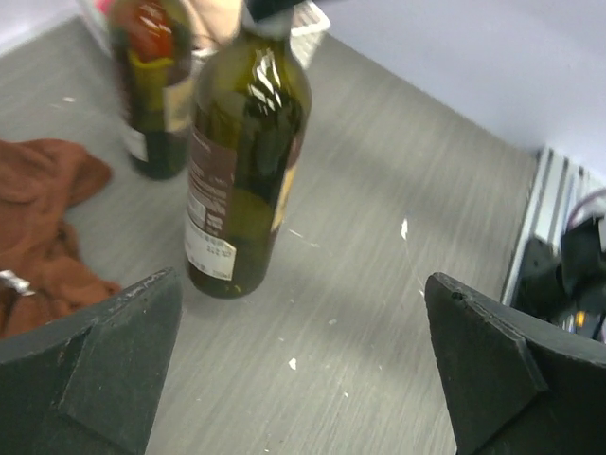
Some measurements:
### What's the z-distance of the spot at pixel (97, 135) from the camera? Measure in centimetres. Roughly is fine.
The distance from the camera to the spot at pixel (97, 135) is 50 centimetres.

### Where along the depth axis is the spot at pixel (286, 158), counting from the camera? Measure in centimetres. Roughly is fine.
The estimated depth of the spot at pixel (286, 158) from the camera is 26 centimetres.

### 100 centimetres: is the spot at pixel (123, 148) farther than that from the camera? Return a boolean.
false

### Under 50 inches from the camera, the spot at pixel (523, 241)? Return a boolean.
true

